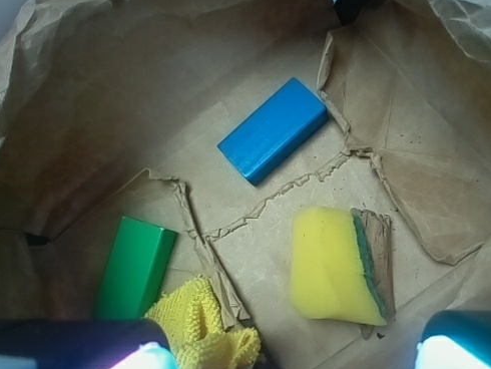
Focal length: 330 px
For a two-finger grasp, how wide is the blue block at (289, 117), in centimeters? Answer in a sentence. The breadth of the blue block at (289, 117) is about 3.2 centimeters.
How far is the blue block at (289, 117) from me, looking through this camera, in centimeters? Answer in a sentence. The blue block at (289, 117) has a depth from the camera of 18.7 centimeters.
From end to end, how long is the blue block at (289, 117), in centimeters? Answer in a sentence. Measured end to end, the blue block at (289, 117) is approximately 6.1 centimeters.
